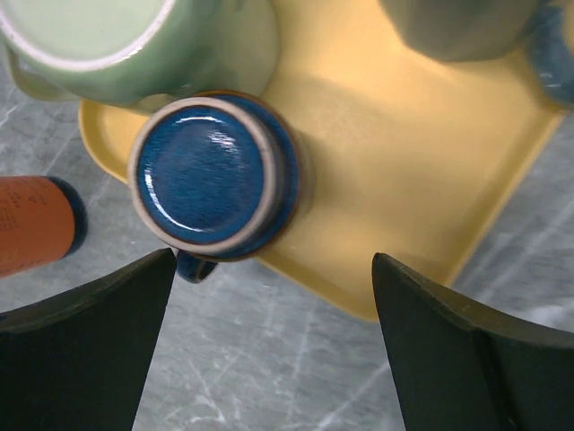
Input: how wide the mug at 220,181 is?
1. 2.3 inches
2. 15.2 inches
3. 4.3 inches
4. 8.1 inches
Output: 1. 2.3 inches
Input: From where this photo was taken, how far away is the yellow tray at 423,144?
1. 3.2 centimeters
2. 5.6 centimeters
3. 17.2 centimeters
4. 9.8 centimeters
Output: 3. 17.2 centimeters
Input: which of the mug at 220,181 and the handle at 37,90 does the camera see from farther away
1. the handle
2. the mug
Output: 1. the handle
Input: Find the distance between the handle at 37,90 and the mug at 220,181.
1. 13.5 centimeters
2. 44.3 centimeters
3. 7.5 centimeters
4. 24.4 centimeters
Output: 1. 13.5 centimeters
